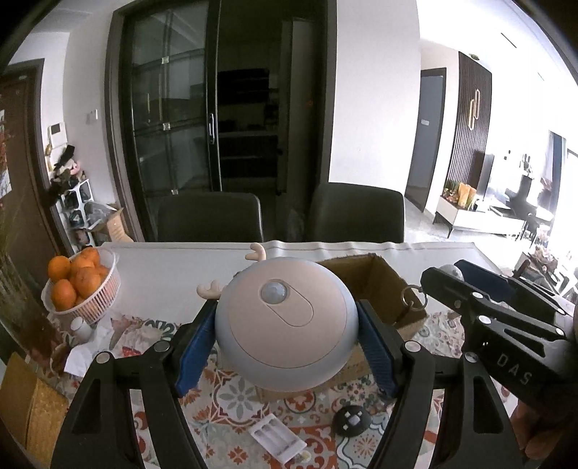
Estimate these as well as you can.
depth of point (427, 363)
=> approximately 6.0 centimetres
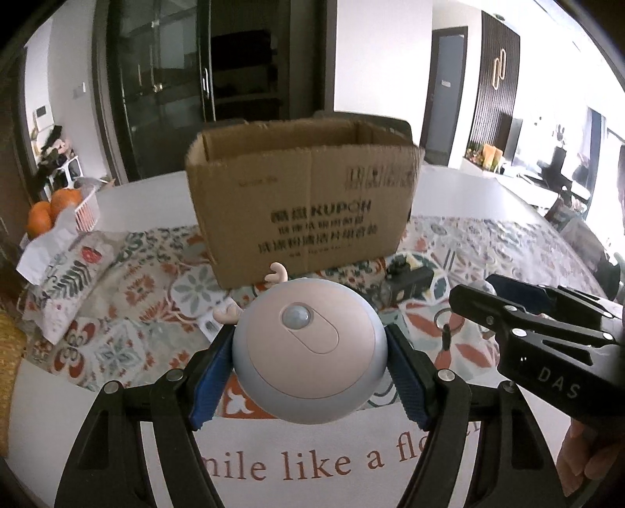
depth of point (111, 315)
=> approximately 22.8 centimetres
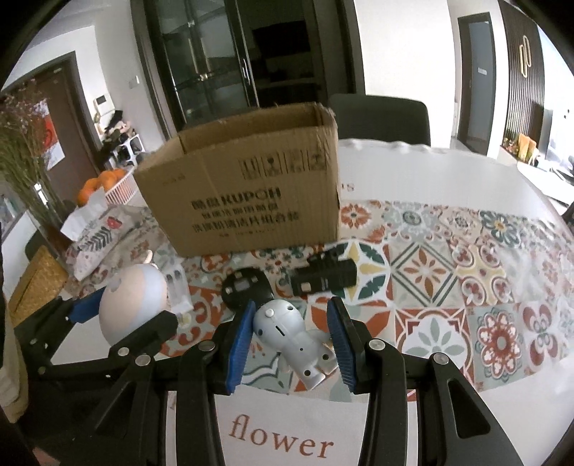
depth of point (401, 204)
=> approximately 32.1 centimetres
